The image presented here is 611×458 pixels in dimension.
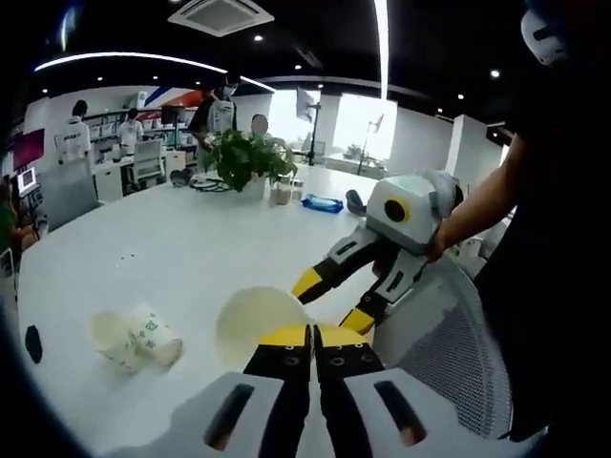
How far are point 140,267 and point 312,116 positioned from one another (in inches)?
94.69

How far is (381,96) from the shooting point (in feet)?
14.457

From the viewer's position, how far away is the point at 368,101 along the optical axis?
4.698 m

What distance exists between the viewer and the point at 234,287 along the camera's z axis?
1.269ft

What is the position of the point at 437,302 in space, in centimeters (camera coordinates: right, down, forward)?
(22.3, 13.1, 28.6)

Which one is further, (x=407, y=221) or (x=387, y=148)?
(x=387, y=148)

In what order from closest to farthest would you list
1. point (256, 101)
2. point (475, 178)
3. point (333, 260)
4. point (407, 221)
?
point (407, 221), point (333, 260), point (475, 178), point (256, 101)

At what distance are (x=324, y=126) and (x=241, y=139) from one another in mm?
5200

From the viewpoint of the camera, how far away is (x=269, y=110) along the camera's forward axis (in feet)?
17.305

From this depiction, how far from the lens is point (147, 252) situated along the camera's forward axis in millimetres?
414

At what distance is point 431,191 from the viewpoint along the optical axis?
15.9 cm

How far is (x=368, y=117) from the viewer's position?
4.841 meters

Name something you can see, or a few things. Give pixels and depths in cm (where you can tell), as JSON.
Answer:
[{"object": "white table", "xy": [181, 248], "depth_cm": 46.5}, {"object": "potted plant", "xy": [245, 160], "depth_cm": 70.9}, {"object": "grey mesh chair", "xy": [444, 352]}]

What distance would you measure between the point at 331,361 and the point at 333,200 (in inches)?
34.41

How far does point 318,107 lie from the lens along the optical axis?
2073 millimetres

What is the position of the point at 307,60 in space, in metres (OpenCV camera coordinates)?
(-0.057, -3.845, 3.440)

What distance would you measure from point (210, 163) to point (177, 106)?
12.366 ft

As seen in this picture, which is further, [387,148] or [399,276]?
[387,148]
